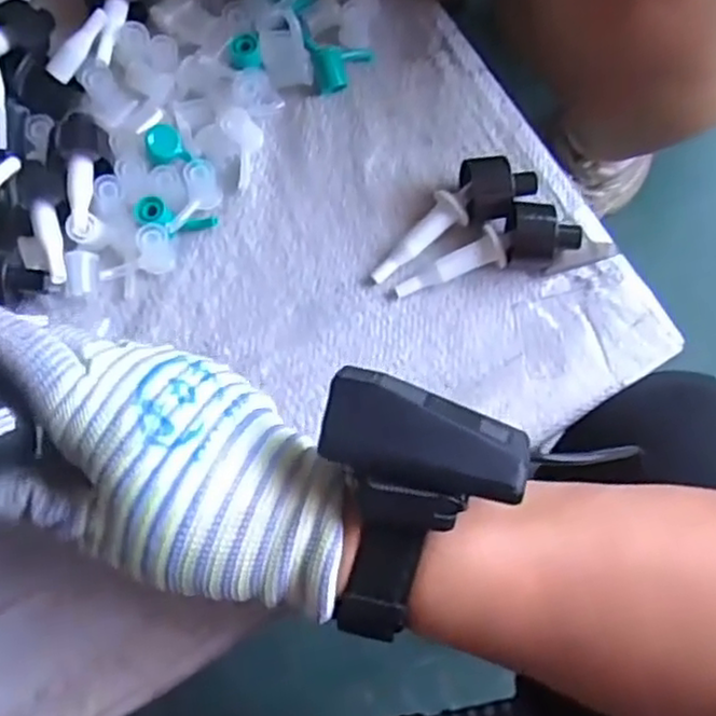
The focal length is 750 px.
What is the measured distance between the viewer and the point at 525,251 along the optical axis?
0.358 meters

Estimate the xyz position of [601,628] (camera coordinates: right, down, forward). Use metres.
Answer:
(0.081, 0.090, 0.249)

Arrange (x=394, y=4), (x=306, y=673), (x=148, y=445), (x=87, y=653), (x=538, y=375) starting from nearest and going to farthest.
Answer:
(x=148, y=445)
(x=87, y=653)
(x=538, y=375)
(x=394, y=4)
(x=306, y=673)

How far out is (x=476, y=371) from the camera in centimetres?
36.8

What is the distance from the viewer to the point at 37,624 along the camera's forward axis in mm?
336

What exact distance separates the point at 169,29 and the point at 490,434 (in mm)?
280

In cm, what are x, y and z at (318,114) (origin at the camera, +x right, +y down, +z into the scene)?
(-2.1, -12.8, 39.5)

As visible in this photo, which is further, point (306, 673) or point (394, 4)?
point (306, 673)

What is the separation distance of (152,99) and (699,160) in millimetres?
807

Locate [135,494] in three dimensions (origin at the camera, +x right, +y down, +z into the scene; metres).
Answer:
(-0.076, 0.046, 0.254)

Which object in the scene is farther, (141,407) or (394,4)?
(394,4)

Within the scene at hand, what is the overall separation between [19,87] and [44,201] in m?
0.059

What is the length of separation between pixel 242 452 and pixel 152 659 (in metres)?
0.131

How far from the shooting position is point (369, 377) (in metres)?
0.256

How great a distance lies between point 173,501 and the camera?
0.255 m

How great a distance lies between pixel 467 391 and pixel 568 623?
0.136 m

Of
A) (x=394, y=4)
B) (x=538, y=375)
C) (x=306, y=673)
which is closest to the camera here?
(x=538, y=375)

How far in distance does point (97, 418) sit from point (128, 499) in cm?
2.9

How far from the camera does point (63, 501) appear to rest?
0.893ft

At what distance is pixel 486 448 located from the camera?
0.806ft

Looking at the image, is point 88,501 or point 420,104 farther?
point 420,104

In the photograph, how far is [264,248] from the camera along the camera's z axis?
1.247 feet

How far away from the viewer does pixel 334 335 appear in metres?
0.371
